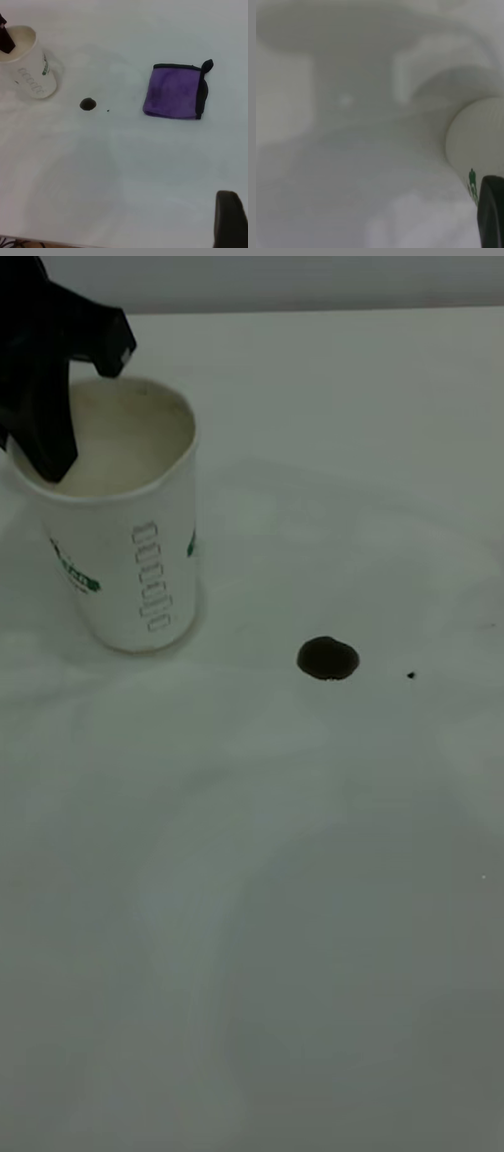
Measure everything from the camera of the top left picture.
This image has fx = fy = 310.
How wide do my fingers need to spread to hold the stain seen at [88, 103] (cm)? Round it. Digits only.
=> 3
Between the stain seen at [88, 103] and the cup seen at [29, 72], what's the distance (cm)? Round it. Digits only.
=> 12
